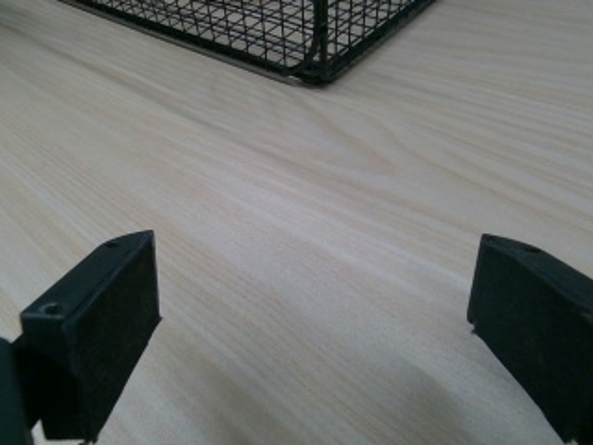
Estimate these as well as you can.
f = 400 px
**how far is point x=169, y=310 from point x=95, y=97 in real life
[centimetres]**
About 15.3 centimeters.

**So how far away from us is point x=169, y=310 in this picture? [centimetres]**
About 13.3 centimeters.

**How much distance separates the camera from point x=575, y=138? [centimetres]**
About 18.0 centimeters.

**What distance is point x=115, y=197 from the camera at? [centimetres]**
About 17.0 centimeters.

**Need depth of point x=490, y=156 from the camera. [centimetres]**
About 17.5 centimeters.

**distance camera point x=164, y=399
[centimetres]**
About 11.4 centimeters.

